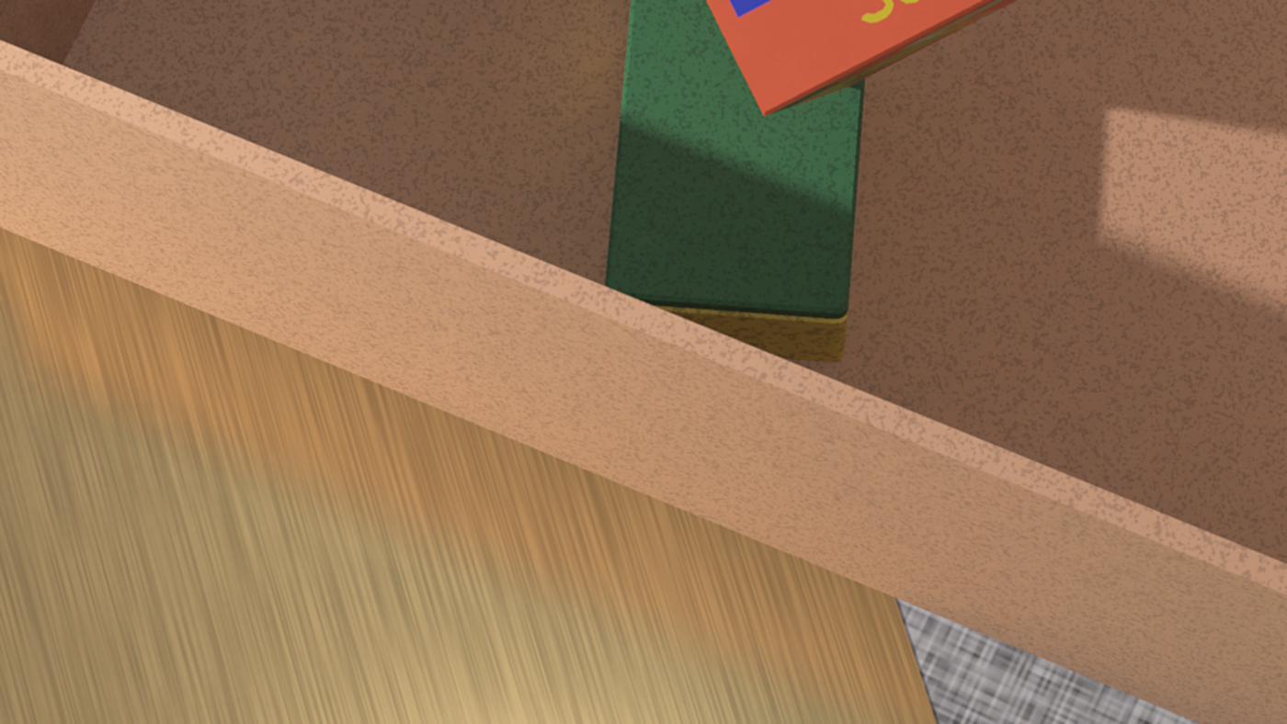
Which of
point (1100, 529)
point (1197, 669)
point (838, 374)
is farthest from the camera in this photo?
point (838, 374)

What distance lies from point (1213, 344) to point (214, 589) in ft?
0.813

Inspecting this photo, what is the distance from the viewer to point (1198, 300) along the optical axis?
3.496ft

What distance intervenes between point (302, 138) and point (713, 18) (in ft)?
0.359

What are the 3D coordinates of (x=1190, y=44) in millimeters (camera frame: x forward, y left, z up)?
(1087, -135, 79)

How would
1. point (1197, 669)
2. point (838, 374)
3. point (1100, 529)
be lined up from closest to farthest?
point (1100, 529), point (1197, 669), point (838, 374)

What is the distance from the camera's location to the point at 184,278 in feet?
3.453

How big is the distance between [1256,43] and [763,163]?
5.38 inches

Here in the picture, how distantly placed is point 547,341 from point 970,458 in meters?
0.104

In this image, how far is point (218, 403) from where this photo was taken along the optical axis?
1064 millimetres

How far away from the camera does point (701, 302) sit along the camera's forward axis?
1027mm

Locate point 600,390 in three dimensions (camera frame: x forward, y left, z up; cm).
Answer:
(99.3, 1.0, -0.7)

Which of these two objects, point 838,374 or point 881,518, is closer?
point 881,518

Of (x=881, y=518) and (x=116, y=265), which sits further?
(x=116, y=265)

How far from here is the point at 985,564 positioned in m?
0.991

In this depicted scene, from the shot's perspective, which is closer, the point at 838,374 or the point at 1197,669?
the point at 1197,669

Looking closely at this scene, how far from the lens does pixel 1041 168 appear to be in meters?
1.077

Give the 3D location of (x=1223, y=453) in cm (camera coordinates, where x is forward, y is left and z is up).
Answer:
(105.3, -13.9, -2.2)

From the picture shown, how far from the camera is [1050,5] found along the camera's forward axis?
3.580 ft

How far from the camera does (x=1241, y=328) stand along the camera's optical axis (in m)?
1.063

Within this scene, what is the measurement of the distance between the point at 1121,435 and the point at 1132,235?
2.02 inches

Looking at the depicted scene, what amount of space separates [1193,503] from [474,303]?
0.626ft

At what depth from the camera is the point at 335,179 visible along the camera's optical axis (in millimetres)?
953
